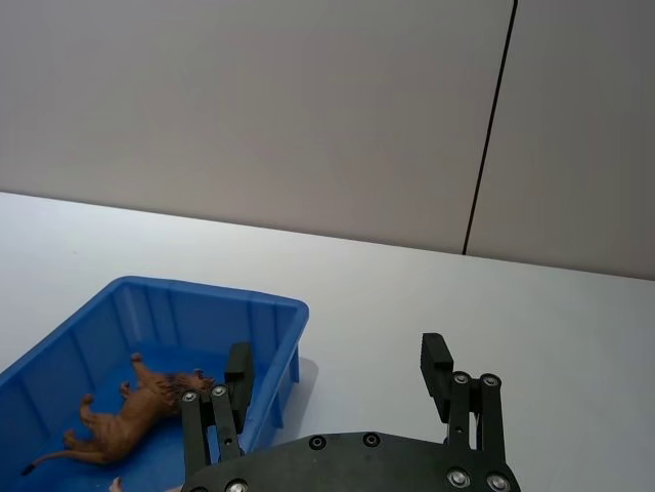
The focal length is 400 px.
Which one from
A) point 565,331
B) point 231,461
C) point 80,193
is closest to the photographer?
point 231,461

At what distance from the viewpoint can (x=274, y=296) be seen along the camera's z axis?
1.104 ft

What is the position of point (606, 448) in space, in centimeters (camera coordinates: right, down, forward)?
(21.1, 15.2, 30.1)

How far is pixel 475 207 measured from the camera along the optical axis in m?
0.513

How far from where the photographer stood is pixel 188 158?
57.4cm

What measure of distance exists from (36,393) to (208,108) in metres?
0.385

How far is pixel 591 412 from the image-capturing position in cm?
32.8

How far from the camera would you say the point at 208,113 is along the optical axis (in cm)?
53.5

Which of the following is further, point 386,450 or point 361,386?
point 361,386

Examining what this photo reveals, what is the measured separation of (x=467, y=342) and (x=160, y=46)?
0.505m

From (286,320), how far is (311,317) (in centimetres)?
9.3

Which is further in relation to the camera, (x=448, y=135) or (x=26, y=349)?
(x=448, y=135)

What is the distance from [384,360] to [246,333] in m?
0.130

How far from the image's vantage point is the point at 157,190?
0.613 metres

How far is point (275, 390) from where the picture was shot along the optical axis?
260mm

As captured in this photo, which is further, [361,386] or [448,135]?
[448,135]

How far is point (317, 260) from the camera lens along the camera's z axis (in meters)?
0.520

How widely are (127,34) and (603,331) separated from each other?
653 millimetres

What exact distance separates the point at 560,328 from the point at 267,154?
16.00 inches

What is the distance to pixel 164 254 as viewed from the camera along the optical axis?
52.5 cm

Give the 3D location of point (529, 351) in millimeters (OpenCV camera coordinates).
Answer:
(198, 101, 388)

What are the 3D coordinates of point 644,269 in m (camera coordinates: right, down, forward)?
(0.394, 0.028, 0.494)

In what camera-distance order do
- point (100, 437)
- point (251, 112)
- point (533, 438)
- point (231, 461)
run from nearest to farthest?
1. point (231, 461)
2. point (100, 437)
3. point (533, 438)
4. point (251, 112)
